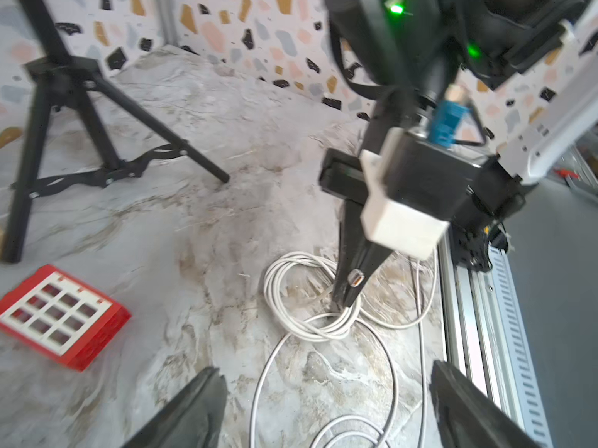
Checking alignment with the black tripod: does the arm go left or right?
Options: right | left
left
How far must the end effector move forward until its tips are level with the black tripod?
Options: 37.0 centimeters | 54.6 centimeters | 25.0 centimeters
25.0 centimeters
